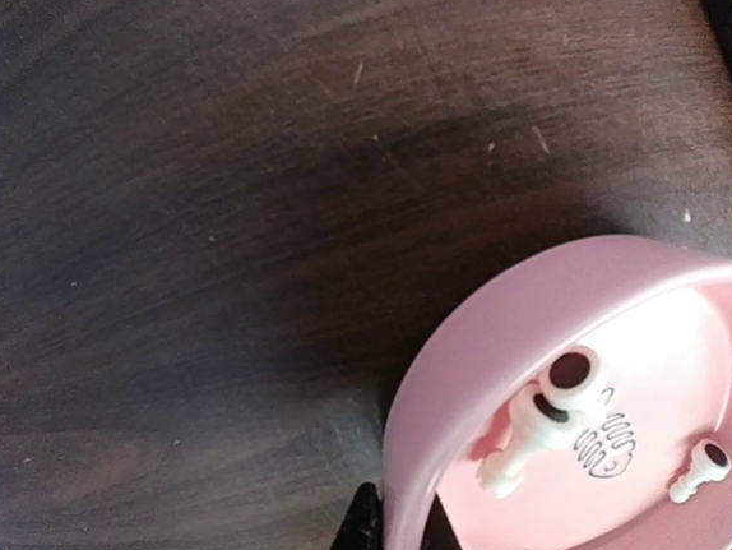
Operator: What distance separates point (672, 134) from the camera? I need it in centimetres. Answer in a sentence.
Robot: The estimated depth of point (672, 134) from the camera is 10.5 cm.
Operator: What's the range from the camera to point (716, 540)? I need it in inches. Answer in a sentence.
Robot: The camera sees point (716, 540) at a depth of 3.5 in.
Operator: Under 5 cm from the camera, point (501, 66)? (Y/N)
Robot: N
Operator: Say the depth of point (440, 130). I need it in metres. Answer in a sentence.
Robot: Point (440, 130) is at a depth of 0.106 m.
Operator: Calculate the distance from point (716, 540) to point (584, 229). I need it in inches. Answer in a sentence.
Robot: Taking depth into account, point (716, 540) and point (584, 229) are 4.6 in apart.
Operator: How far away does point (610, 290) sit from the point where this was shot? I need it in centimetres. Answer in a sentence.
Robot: The depth of point (610, 290) is 6.4 cm.
